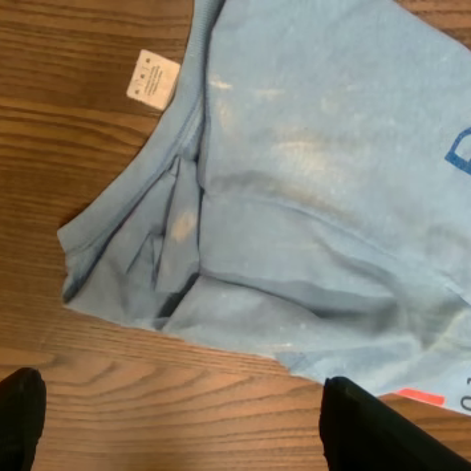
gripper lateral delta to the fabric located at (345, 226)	right: 9.8 centimetres
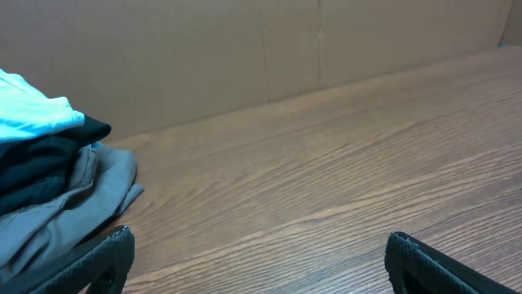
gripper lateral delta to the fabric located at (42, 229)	left: 23.6 centimetres
